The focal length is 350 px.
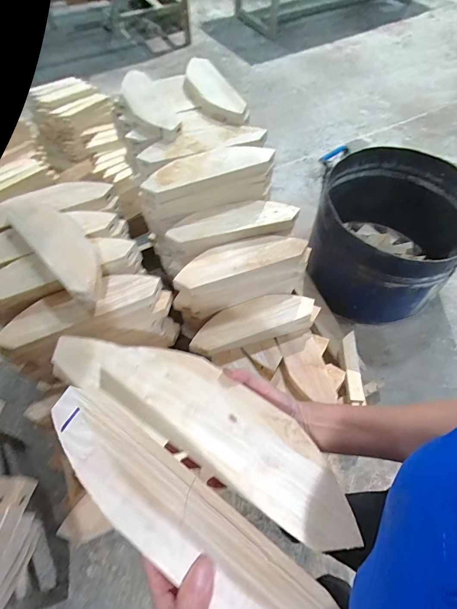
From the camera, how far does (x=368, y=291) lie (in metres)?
1.244

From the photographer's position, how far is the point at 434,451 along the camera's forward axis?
0.234m

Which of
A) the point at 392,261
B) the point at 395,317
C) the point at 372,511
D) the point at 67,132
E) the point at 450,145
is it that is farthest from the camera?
the point at 450,145

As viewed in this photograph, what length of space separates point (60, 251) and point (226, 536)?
60.8 cm

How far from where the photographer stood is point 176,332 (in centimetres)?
89.6

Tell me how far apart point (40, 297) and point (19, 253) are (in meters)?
0.121

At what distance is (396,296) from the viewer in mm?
1221

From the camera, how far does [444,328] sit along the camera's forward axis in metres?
1.383

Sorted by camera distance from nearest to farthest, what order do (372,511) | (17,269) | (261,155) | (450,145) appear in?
1. (372,511)
2. (17,269)
3. (261,155)
4. (450,145)

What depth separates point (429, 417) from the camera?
361 millimetres

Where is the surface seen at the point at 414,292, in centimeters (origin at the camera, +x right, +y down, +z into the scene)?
(63.6, -4.0, 118.0)

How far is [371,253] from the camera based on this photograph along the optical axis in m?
1.097

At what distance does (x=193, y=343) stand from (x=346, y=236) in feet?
2.012

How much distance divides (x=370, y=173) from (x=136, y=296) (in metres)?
1.170

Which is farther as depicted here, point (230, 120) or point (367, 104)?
point (367, 104)

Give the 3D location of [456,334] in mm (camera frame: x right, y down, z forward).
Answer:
(898, 120, 1365)

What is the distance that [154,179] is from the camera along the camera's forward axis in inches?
30.58

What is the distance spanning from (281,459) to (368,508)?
0.392 metres

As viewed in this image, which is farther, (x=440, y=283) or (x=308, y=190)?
(x=308, y=190)

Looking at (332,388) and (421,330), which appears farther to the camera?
(421,330)

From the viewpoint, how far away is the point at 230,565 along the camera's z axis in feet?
0.853

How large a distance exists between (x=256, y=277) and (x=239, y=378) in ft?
1.560

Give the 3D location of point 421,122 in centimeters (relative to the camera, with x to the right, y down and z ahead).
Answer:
(125.6, -118.0, 224.8)
